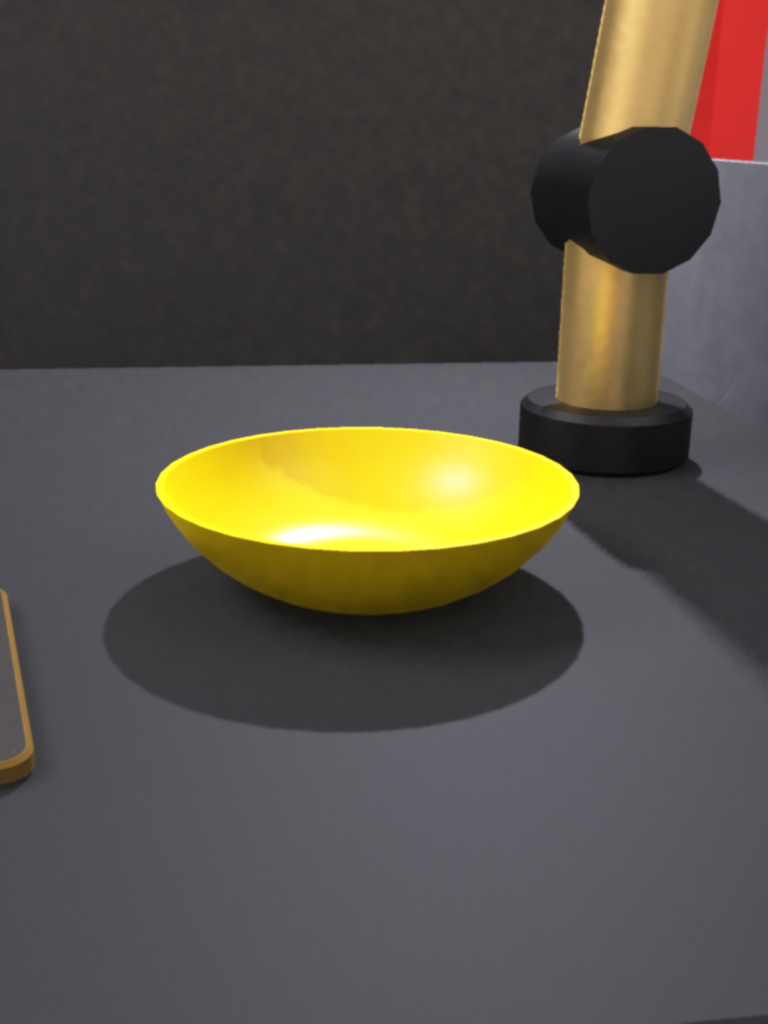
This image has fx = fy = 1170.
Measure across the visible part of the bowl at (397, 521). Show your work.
Physical size ≈ 15.1 cm
Edge pixels: (172, 521), (564, 521)
Size in the image = 564 - 172 = 392 px
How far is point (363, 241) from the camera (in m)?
0.98
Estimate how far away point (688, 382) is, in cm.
88.4
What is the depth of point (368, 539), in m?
0.54
